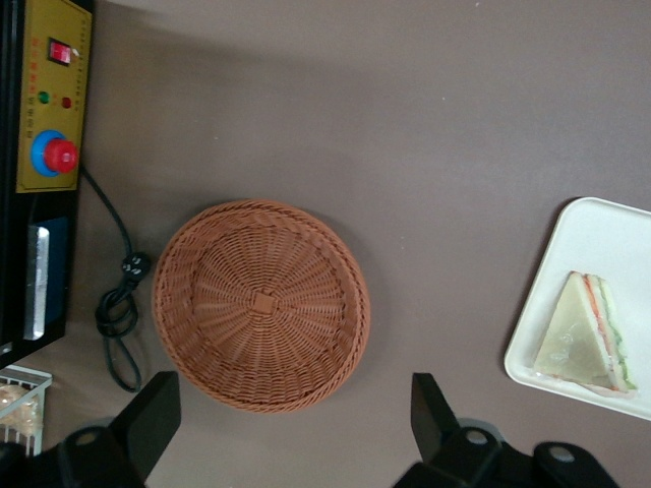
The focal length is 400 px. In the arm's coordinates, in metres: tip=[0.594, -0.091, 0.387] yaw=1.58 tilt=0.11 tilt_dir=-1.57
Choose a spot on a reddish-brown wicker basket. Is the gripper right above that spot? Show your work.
Reddish-brown wicker basket: pixel (261, 303)
Spot straight below the gripper: (346, 248)
Offset right in the image: about -0.121 m
Offset up in the image: about -0.085 m
Image right, in the arm's axes = (cos(yaw), sin(yaw)) = (cos(1.58), sin(1.58)) = (-0.009, 1.000)
Image up, in the arm's axes = (-sin(yaw), cos(yaw)) = (-1.000, -0.009)
Move = offset right * image right + offset up * image up = -0.121 * (-0.009, 1.000) + (-0.085) * (-1.000, -0.009) = (0.086, -0.120) m
Target = tip + move = (0.594, -0.091) + (0.086, -0.120) = (0.680, -0.211) m
Length of the move = sqrt(0.086^2 + (-0.120)^2) = 0.148 m
Lined up (within 0.02 m)? 0.148 >= 0.02, so no
